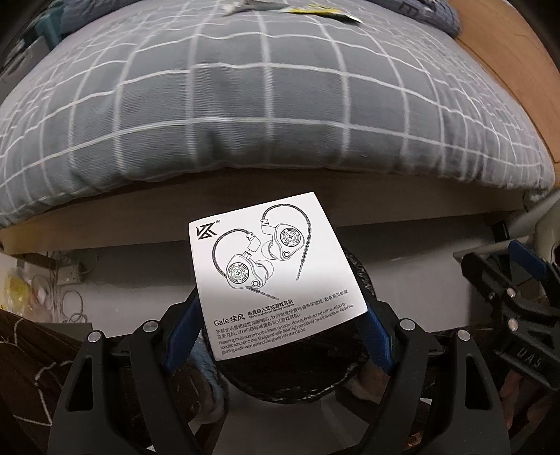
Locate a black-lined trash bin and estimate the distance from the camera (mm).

<297, 373>, 308 millimeters

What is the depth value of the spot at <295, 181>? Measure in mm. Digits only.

201

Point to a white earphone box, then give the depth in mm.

<272, 273>, 91 millimeters

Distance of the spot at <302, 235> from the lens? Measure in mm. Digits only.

101

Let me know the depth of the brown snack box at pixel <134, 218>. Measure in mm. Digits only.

not in the image

